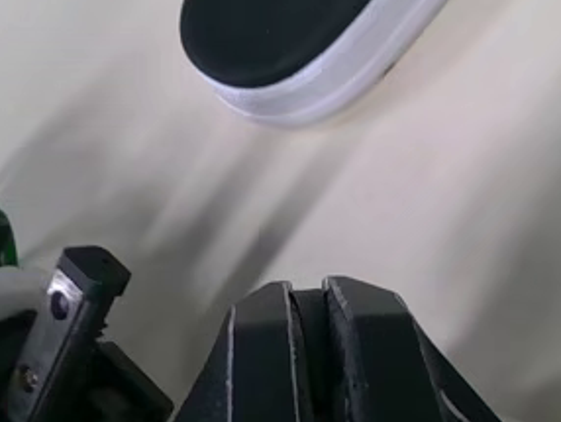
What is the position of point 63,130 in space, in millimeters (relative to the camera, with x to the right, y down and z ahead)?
(-92, -33, 321)

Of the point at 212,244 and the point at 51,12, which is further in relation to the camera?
the point at 51,12

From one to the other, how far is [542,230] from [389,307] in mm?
109

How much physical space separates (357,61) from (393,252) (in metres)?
0.056

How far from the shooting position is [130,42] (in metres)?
0.314

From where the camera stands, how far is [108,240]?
28.1cm

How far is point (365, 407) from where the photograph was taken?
0.071m

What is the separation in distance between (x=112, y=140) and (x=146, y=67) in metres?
0.031

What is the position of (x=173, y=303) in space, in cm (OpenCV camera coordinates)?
(-3.5, 3.0, 24.8)

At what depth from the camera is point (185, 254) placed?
0.253m

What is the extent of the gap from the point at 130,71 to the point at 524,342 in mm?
195

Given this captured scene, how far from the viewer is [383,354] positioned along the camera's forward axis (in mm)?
78

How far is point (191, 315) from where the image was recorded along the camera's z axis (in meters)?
0.242

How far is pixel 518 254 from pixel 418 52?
7.2cm

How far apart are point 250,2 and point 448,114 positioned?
0.242 ft

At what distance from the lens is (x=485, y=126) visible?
0.204 meters

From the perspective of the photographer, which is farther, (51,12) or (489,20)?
(51,12)

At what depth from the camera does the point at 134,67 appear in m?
0.308

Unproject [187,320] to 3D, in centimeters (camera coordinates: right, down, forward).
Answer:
(-3.0, 3.5, 24.2)

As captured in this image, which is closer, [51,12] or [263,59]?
[263,59]

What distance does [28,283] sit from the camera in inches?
7.46
